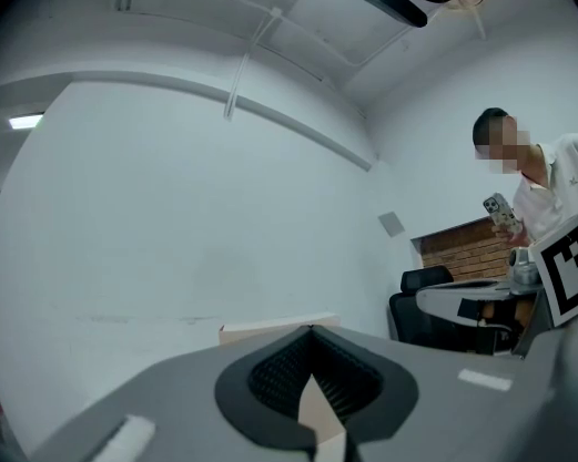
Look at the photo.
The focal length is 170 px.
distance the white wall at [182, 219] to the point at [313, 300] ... 0.649 m
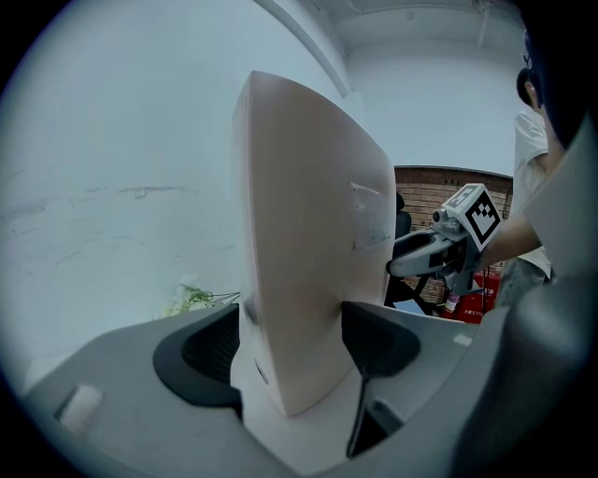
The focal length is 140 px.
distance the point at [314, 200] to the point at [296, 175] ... 0.017 m
